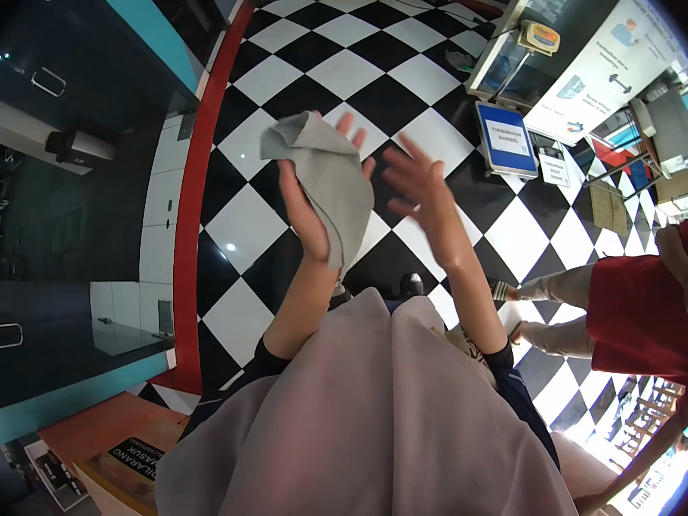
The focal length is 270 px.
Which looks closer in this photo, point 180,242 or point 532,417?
point 532,417

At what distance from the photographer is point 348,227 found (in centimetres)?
25.5

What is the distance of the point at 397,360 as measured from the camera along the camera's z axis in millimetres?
243

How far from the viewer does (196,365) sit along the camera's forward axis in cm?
141.2

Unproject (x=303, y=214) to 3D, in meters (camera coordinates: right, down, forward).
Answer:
(-0.033, -0.036, 0.218)

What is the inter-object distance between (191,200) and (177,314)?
0.74 m

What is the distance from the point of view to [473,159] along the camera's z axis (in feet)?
4.87

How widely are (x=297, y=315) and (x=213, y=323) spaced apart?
1.30 m

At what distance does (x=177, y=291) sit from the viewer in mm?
1452

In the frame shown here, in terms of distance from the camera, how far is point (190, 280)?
1447mm

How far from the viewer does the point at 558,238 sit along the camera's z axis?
1.34 meters

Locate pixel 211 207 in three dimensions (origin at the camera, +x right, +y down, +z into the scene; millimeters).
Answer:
(-811, -316, 1467)

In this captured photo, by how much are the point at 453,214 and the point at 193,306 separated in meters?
1.61

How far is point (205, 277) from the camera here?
1433mm

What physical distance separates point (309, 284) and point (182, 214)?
1599mm

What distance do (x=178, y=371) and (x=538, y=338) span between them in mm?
2076

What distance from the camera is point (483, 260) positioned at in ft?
4.61

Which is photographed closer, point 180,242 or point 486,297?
point 486,297

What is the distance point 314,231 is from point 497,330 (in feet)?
0.86

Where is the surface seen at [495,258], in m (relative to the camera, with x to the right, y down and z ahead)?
(0.890, -0.001, 1.379)
